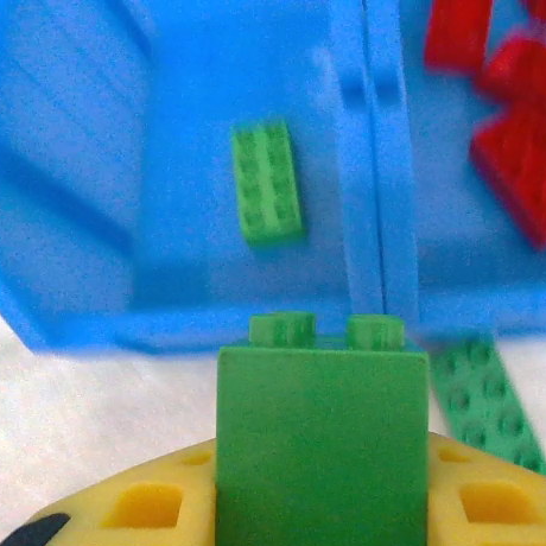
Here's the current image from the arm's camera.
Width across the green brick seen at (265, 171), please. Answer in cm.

3.2 cm.

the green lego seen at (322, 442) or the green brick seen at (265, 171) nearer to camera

The green lego.

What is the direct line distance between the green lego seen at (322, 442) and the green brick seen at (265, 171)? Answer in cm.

19.9 cm.

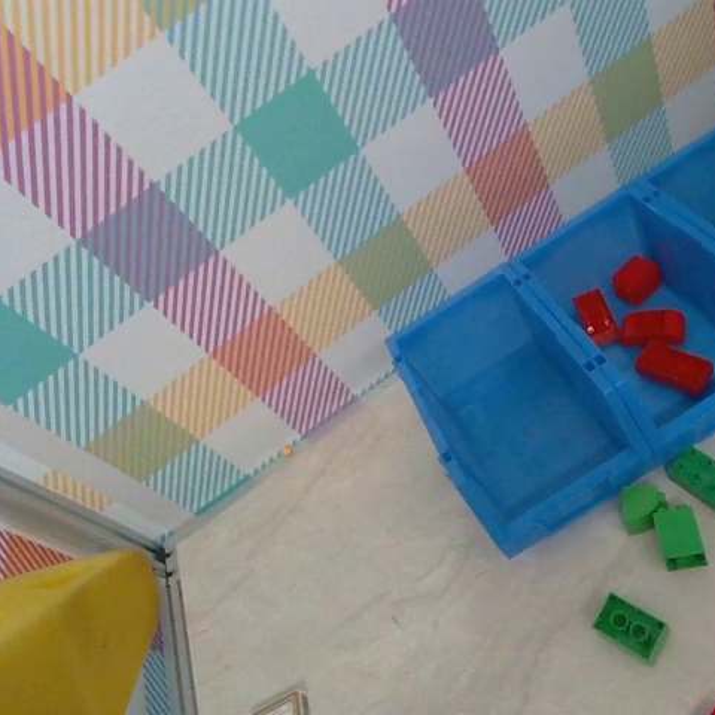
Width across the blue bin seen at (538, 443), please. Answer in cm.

15.9 cm.

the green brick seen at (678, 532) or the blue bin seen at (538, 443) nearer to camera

The green brick.

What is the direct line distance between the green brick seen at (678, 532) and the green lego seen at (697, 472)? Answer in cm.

5.9 cm.

